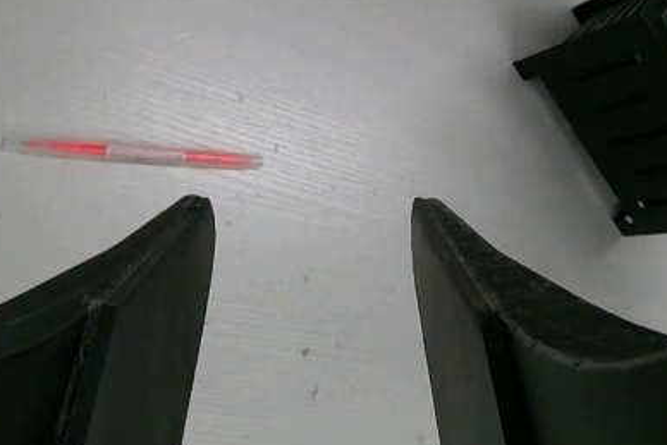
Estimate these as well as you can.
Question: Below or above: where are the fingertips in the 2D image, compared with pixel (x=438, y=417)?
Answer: above

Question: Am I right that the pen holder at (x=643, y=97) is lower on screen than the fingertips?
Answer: no

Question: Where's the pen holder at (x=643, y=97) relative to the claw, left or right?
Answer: right

